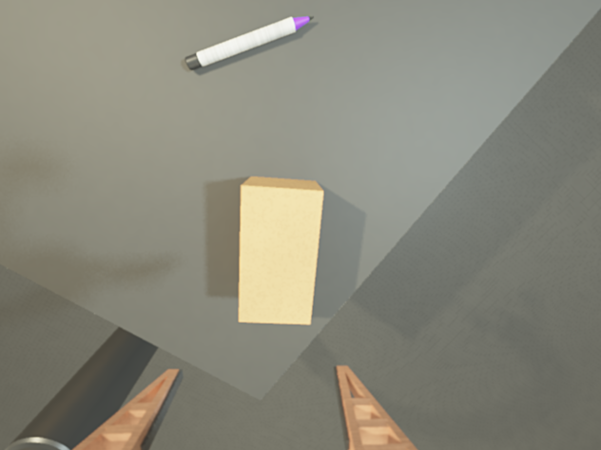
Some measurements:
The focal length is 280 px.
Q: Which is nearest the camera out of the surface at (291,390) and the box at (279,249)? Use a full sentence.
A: Comparing how far the surface at (291,390) and the box at (279,249) are from the camera, the nearer is the box at (279,249).
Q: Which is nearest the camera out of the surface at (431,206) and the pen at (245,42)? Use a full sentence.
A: Comparing how far the surface at (431,206) and the pen at (245,42) are from the camera, the nearer is the pen at (245,42).
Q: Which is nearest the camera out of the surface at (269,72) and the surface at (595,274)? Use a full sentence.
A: Comparing how far the surface at (269,72) and the surface at (595,274) are from the camera, the nearer is the surface at (269,72).
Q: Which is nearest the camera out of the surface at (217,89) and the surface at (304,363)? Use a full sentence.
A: Comparing how far the surface at (217,89) and the surface at (304,363) are from the camera, the nearer is the surface at (217,89).
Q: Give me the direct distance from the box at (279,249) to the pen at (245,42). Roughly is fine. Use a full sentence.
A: The segment joining the box at (279,249) and the pen at (245,42) has a length of 0.2 meters.
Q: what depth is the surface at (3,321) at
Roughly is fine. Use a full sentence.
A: Relative to the camera, the surface at (3,321) sits at a depth of 1.3 meters.
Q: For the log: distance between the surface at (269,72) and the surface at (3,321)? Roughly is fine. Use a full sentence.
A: A string stretched from the surface at (269,72) to the surface at (3,321) would measure 1.8 meters.
